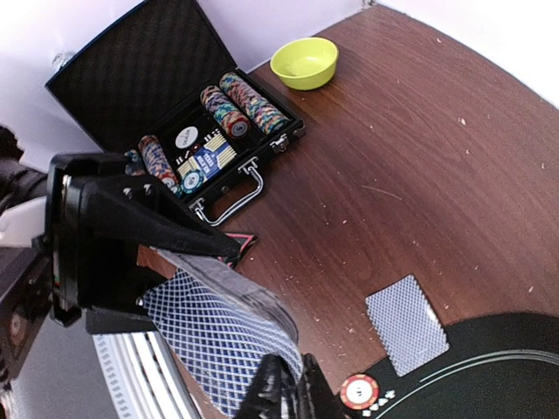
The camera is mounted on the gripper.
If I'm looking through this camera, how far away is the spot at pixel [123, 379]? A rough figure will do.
Depth: 34 cm.

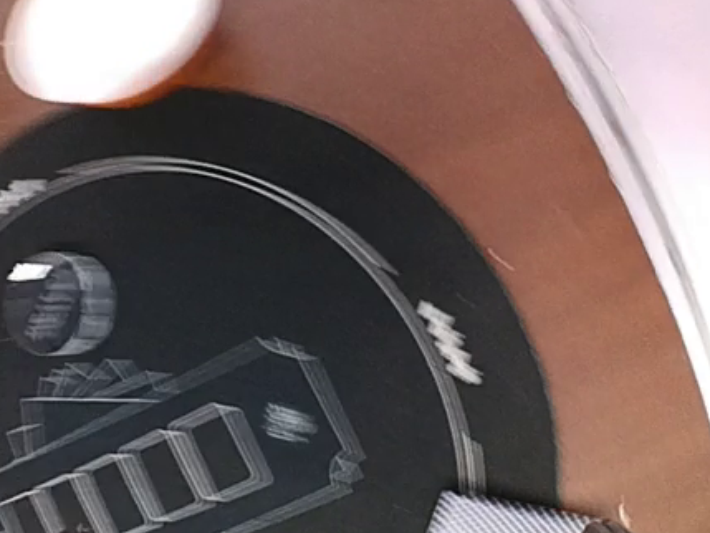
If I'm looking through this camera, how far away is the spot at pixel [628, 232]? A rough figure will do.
Depth: 28 cm.

